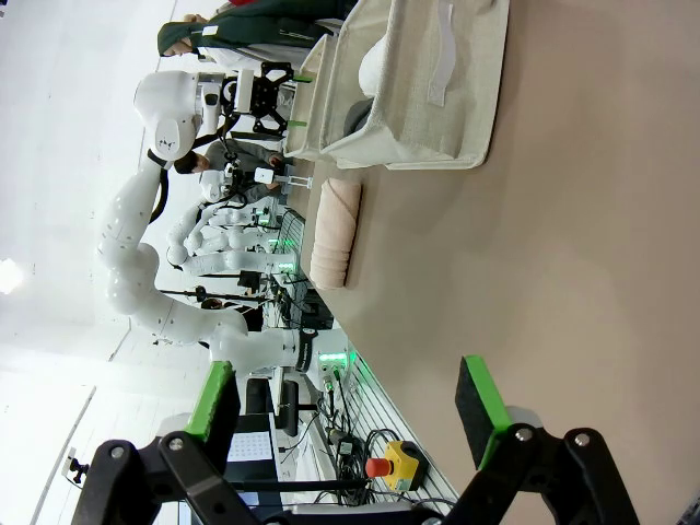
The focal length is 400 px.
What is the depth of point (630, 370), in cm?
20.3
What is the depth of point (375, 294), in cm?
63.1
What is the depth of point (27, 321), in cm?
394.2
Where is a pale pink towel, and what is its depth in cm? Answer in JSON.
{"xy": [334, 234], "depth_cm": 73.9}
